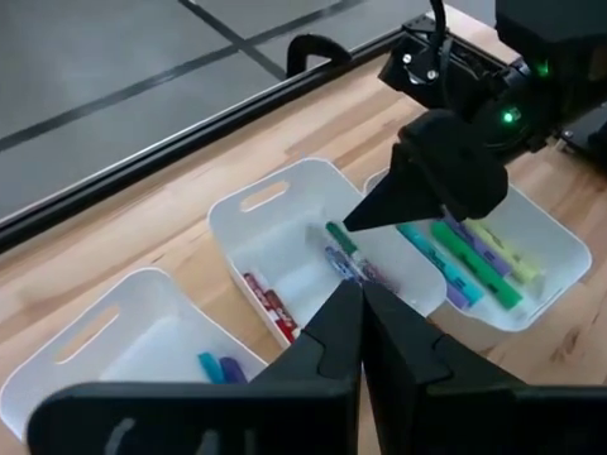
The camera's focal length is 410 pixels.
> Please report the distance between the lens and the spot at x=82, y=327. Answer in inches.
12.8
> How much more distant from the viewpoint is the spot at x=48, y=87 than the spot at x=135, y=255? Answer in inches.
59.9
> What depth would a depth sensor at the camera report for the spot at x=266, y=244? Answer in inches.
17.8
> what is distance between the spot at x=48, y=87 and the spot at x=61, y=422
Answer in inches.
92.3
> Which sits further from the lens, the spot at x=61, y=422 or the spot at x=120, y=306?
spot at x=120, y=306
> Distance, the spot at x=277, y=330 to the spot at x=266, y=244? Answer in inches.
4.1
